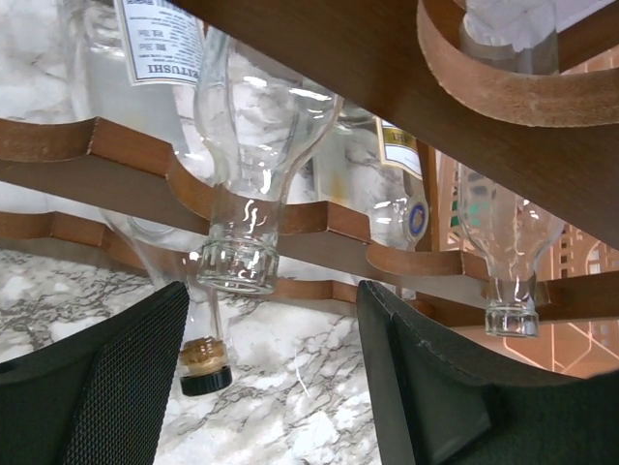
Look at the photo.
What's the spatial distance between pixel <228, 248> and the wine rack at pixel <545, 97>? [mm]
106
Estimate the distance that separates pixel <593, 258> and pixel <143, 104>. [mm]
586
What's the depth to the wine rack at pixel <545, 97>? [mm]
100
